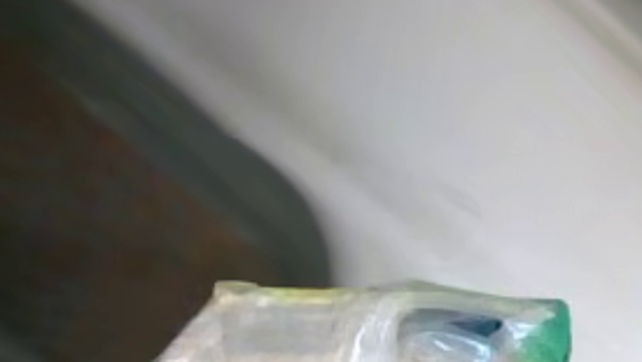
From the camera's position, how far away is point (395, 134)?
2.157 feet

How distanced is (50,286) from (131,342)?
72mm

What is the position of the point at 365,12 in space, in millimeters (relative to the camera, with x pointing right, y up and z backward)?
(38, 131, -618)

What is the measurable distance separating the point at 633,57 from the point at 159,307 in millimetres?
409

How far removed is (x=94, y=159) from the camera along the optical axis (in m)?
0.645

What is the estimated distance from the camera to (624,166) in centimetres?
56.4

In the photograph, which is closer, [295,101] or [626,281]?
[626,281]

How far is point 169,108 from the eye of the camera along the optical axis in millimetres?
644

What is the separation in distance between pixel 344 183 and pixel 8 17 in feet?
0.943

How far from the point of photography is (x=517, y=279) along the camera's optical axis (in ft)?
2.183

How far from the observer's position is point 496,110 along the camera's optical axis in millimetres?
598

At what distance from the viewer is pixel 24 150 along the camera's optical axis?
63.5 cm

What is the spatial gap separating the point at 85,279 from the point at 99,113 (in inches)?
5.09

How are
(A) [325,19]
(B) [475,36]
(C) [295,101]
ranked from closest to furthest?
(B) [475,36]
(A) [325,19]
(C) [295,101]

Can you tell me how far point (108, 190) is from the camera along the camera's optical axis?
64.0cm

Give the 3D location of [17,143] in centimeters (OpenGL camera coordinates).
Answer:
(-22.2, 2.5, -63.5)

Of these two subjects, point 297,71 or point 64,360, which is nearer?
point 64,360

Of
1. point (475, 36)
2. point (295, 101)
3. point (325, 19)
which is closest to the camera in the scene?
point (475, 36)

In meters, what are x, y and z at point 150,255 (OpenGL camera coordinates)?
(-0.130, -0.061, -0.635)

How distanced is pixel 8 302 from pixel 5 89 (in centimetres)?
16.3

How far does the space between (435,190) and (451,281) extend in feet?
0.322

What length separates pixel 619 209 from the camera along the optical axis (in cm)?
58.2
